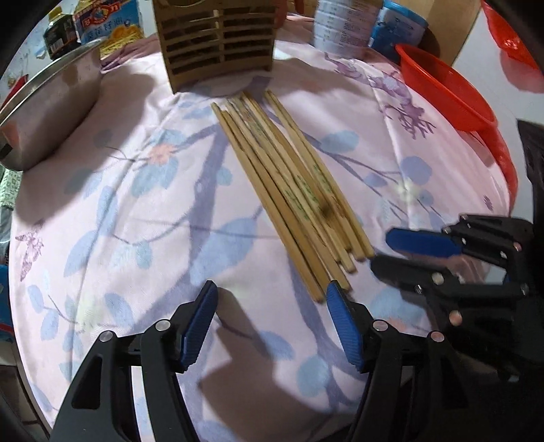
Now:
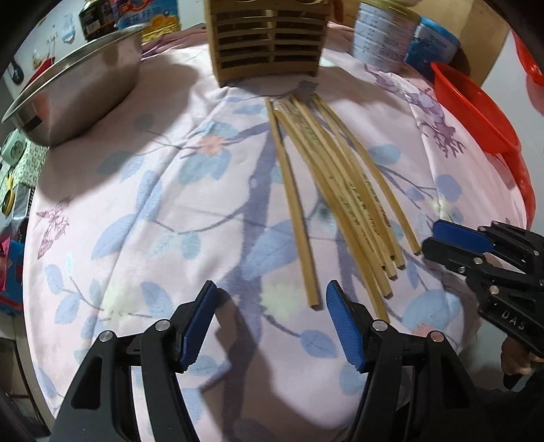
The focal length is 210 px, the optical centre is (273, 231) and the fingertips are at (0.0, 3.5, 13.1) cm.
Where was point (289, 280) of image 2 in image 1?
[236, 282]
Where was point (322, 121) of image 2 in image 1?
[273, 115]
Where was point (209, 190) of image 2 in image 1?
[159, 199]
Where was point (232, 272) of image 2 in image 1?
[182, 278]
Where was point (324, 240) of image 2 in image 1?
[271, 238]
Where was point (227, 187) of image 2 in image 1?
[175, 194]
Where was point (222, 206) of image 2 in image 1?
[170, 214]
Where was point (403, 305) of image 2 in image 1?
[367, 299]
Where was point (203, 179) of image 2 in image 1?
[153, 189]
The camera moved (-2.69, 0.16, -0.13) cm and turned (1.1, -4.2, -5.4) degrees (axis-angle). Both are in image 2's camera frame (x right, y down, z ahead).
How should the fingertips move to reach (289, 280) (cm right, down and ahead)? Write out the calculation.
Match in image 1: (236, 282)
Lens distortion: small
Without the rotation = (236, 282) rotated by (-1.1, 4.2, 5.4) degrees = (247, 283)
Parallax in x = 247 - 289 = -42 px
Pixels from centre = 247 - 273 = -26 px
Depth = (focal length * move right - pixels from centre * move ahead) / parallax = (210 * (-2.69) - (-26) * (-0.13)) / (-42) = (-564.9 - 3.38) / (-42) = -568.28 / (-42) = 13.5 cm
Right of the camera = (x - centre x) * depth / focal length = (289 - 273) * 13.5 / 210 = 1.0 cm
Down from the camera = (y - centre y) * depth / focal length = (280 - 231) * 13.5 / 210 = 3.1 cm
Offset = (right, down, depth) - fingertips = (1.0, 3.1, 13.5) - (0.0, 3.5, 13.1) = (1.0, -0.4, 0.4) cm
Is that point where the fingertips would close? yes
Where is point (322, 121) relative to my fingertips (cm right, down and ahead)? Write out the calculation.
Match in image 1: (273, 115)
Lens distortion: too large to triangulate
Depth: about 19.2 cm
Right of the camera: about 5.2 cm
Down from the camera: about -11.5 cm
Offset = (right, down, depth) - fingertips = (5.2, -11.5, 19.2) - (0.0, 3.5, 13.1) = (5.2, -15.0, 6.1) cm
Is that point where the fingertips would close? no
